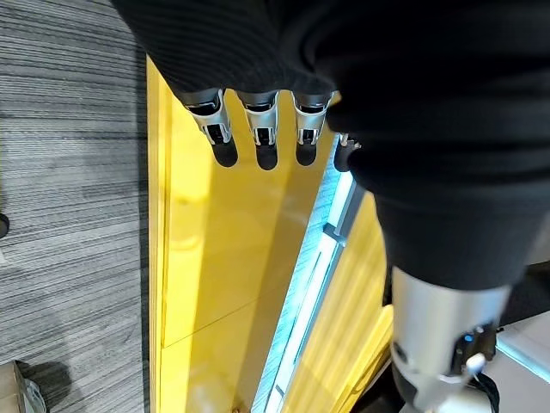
Query: Give the depth of point x=467, y=342 relative to the camera.
(A) 3.9 cm
(B) 7.0 cm
Result: (B)
Query: Give the depth of point x=226, y=188 relative to the camera.
(A) 44.9 cm
(B) 25.9 cm
Result: (A)
Query: Give the depth of point x=15, y=69 relative to the camera.
(A) 17.8 cm
(B) 68.8 cm
(C) 35.0 cm
(D) 135.6 cm
Result: (C)
Query: Give the depth of point x=94, y=362 relative to the camera.
(A) 62.5 cm
(B) 99.8 cm
Result: (A)
Query: Give the depth of point x=83, y=106 relative to the camera.
(A) 41.5 cm
(B) 64.2 cm
Result: (A)
Query: Give the depth of point x=369, y=175 relative to the camera.
(A) 6.0 cm
(B) 3.5 cm
(C) 10.5 cm
Result: (A)
Query: What depth does the camera see point x=87, y=338 at?
(A) 34.4 cm
(B) 99.2 cm
(C) 168.5 cm
(D) 58.4 cm
Result: (D)
Query: If I drew a straight line from point x=467, y=342 to point x=226, y=188, how long would it be?
(A) 11.1 cm
(B) 26.7 cm
(C) 41.4 cm
(D) 17.2 cm
Result: (C)
